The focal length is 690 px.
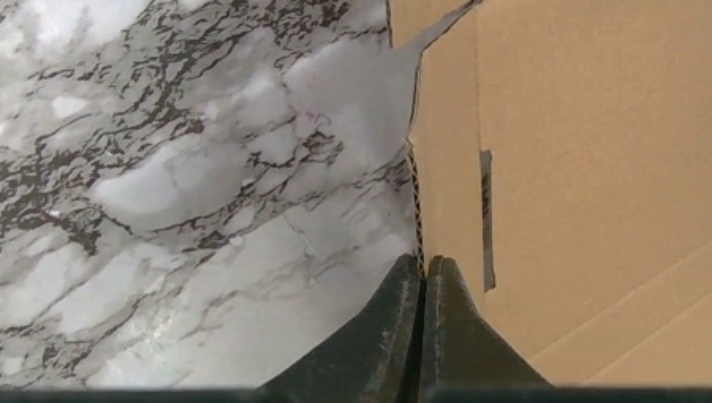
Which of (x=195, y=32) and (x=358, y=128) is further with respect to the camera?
(x=358, y=128)

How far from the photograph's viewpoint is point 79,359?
19.8 cm

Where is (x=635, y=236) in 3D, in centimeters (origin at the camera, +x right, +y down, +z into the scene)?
(10.2, 1.3, 23.8)

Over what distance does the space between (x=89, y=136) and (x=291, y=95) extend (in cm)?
5.5

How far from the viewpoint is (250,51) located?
0.655 feet

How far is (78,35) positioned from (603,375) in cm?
20.9

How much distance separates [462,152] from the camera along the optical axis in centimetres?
17.6

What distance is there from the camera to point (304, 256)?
21.7cm

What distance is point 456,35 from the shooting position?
16.1 centimetres

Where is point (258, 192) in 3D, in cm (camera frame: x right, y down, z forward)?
(-2.8, -0.3, 20.8)

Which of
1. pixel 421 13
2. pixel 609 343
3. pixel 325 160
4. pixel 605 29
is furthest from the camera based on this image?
pixel 609 343

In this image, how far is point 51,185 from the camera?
0.614 feet

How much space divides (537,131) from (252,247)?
90 millimetres

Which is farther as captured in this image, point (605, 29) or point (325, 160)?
point (325, 160)

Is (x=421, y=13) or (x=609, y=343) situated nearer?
(x=421, y=13)

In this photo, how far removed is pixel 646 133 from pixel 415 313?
0.146m

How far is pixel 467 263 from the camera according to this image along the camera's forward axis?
0.193 meters

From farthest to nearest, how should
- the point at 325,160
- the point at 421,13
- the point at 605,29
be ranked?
the point at 325,160 → the point at 605,29 → the point at 421,13

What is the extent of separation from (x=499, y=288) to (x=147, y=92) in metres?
0.115

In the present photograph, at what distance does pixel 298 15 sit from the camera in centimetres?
20.3

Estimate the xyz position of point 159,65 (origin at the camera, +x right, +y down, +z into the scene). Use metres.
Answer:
(-0.052, -0.036, 0.191)

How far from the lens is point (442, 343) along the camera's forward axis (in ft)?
0.309

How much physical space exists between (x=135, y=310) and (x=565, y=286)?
134 millimetres
